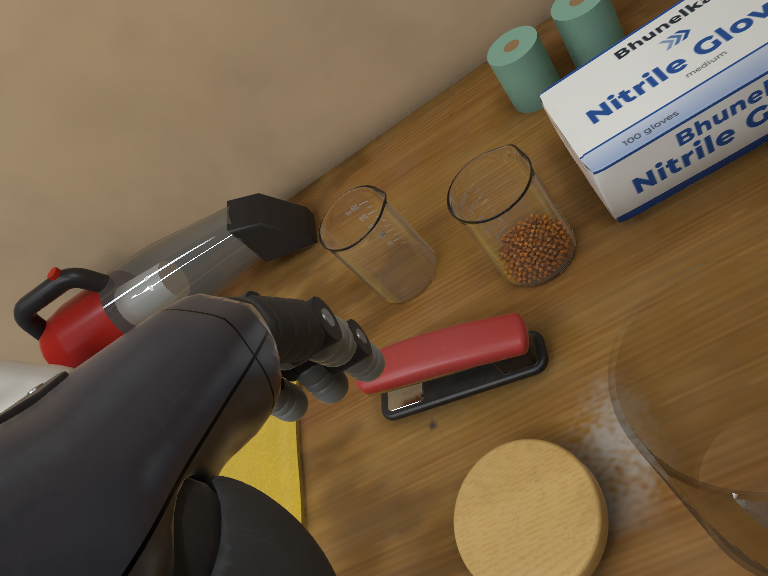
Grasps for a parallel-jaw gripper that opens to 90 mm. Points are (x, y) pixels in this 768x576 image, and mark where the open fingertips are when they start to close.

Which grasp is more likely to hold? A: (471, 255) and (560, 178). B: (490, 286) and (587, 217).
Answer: A

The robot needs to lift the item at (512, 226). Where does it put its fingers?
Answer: [[457, 241], [553, 173]]

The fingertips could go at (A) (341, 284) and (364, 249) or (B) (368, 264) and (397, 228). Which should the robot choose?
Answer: A

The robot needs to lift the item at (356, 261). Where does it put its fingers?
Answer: [[351, 282], [414, 211]]

